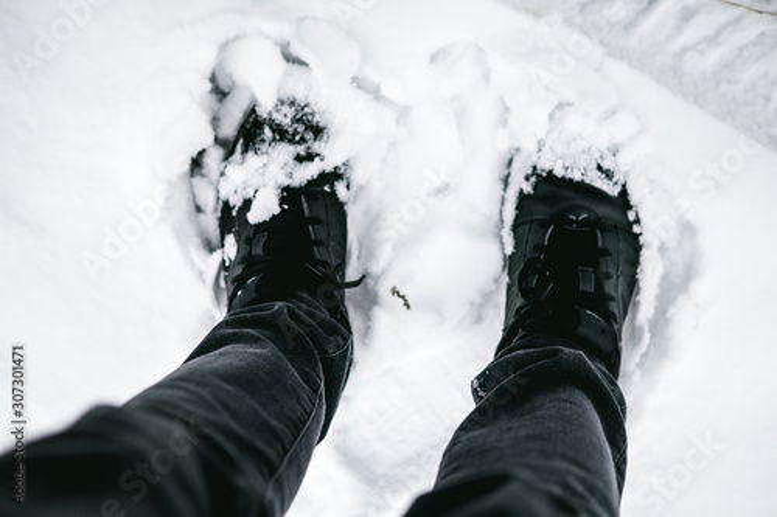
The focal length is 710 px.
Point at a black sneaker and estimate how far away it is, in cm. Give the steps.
Position in the image: (291, 229)
Edges: (288, 295), (289, 101)
Span in the image = sqrt((289 - 288)**2 + (295 - 101)**2) = 194 px
Physical span ~ 17.0 cm
Depth = focal length * physical span / span in the image = 710 * 17.0 / 194 = 62.2 cm
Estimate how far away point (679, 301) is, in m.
0.607
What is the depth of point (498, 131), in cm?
62.2
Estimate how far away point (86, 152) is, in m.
0.613
